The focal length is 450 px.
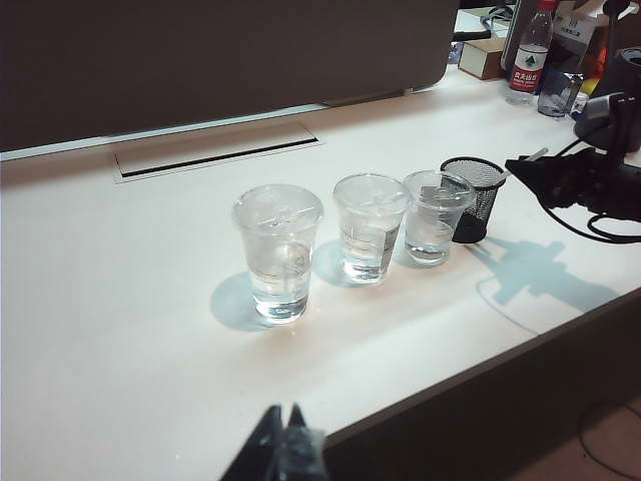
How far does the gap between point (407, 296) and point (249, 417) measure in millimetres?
251

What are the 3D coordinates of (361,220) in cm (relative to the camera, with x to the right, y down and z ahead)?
(3.8, -2.5, 53.9)

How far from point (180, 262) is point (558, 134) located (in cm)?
83.8

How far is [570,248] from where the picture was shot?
686mm

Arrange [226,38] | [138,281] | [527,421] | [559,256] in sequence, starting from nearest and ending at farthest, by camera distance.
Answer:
[138,281]
[559,256]
[226,38]
[527,421]

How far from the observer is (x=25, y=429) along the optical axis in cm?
43.2

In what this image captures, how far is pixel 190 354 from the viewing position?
1.663 ft

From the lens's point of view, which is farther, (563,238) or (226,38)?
(226,38)

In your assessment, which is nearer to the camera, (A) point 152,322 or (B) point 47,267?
(A) point 152,322

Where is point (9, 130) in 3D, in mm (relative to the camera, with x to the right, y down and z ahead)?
(-551, -191, 785)

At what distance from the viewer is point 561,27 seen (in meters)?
1.17

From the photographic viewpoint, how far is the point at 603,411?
1.22 metres

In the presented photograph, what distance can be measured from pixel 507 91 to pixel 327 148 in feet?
1.77

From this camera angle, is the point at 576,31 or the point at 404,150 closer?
the point at 404,150

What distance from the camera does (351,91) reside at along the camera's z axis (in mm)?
1052

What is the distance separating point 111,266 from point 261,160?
0.35 m

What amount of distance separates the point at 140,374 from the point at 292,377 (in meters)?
0.16

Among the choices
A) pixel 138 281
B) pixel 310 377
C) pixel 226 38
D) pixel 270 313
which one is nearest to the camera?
pixel 310 377

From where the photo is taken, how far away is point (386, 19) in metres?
0.98

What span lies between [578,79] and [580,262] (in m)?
0.56

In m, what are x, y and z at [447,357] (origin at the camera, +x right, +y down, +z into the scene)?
(0.134, 0.132, 0.519)

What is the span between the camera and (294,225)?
1.509ft

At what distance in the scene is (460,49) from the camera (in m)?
1.32
